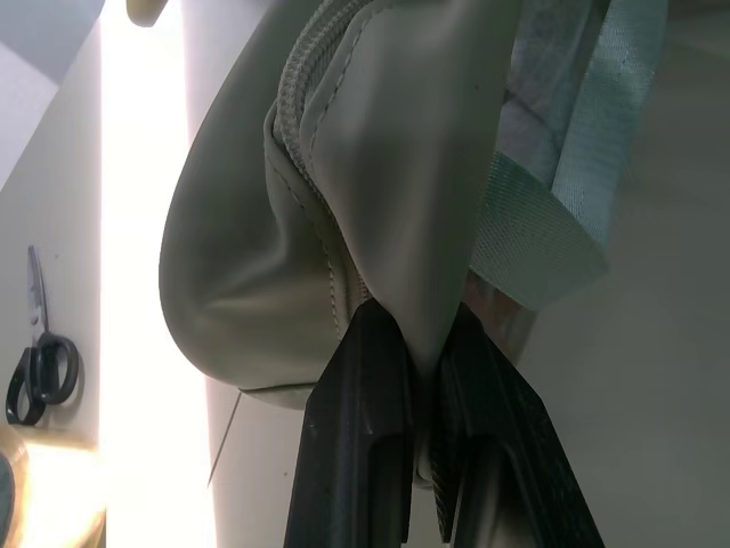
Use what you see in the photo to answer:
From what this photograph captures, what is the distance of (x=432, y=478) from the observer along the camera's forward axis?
2.81 inches

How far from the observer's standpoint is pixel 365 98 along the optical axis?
73 millimetres

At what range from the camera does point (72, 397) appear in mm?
309

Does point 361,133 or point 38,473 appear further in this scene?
point 38,473

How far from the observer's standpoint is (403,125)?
71mm

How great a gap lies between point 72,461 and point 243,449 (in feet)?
0.36

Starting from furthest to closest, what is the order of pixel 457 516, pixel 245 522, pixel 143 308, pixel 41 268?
pixel 41 268
pixel 143 308
pixel 245 522
pixel 457 516

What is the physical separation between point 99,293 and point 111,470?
13.0 centimetres

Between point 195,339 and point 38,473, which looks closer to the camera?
point 195,339

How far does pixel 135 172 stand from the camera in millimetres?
374

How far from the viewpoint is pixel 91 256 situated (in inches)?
14.01

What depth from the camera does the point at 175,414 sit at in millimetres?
269

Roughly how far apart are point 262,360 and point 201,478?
17.3 centimetres

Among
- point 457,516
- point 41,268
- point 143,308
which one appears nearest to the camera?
point 457,516

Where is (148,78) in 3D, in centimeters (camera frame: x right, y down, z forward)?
(-20.4, -18.7, 42.1)

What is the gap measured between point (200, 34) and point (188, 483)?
38.0cm

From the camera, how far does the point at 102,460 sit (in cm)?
27.8

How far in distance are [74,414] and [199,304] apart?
26.3 cm

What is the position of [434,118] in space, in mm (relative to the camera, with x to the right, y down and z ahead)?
(10, -24, 69)

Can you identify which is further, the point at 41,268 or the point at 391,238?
the point at 41,268

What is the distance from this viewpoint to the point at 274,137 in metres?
0.09

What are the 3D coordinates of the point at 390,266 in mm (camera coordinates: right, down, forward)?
(4, -2, 72)

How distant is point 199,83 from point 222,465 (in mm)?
310
